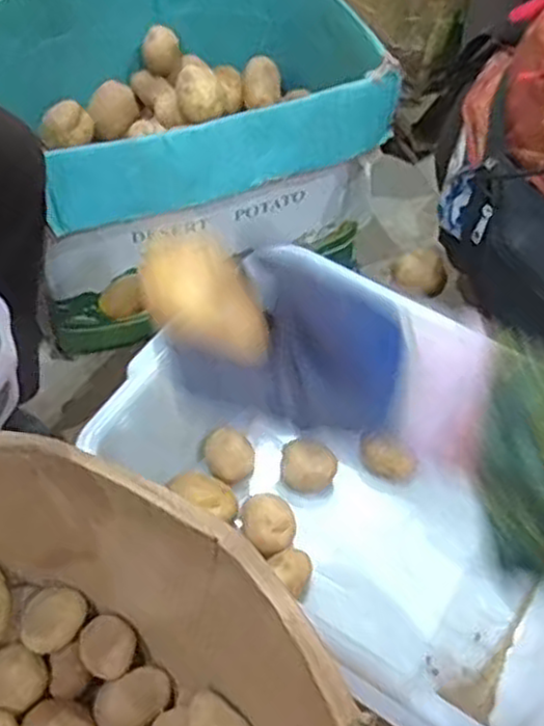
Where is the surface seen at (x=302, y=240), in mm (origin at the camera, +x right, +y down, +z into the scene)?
(39, -157, 987)

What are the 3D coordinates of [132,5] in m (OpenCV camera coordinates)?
(-0.197, -0.505, 1.071)

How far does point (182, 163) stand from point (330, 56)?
393 mm

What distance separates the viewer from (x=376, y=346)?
36.3cm

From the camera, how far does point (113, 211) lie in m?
0.80

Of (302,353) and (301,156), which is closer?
(302,353)

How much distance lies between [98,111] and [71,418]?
43.4 cm

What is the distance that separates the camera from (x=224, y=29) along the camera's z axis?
1.11 m

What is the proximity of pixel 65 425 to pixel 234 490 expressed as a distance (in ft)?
0.74

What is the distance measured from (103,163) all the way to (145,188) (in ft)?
0.17

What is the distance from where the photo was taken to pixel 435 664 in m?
0.81

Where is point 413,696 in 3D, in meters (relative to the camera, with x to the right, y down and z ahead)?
(0.109, 0.257, 0.604)

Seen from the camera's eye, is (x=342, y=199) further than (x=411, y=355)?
Yes

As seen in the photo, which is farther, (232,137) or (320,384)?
(232,137)

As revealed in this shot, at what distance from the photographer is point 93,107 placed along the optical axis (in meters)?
1.06

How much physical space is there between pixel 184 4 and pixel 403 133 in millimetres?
412

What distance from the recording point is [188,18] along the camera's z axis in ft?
3.62

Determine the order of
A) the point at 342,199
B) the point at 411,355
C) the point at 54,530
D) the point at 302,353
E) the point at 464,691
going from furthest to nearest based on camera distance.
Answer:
the point at 342,199
the point at 464,691
the point at 54,530
the point at 302,353
the point at 411,355

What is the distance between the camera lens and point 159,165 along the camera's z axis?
0.79 m

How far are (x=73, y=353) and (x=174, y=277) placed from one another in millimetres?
634

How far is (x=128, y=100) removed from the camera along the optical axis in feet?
3.52

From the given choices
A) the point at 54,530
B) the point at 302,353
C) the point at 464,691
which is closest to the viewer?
the point at 302,353

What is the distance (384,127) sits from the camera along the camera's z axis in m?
0.88
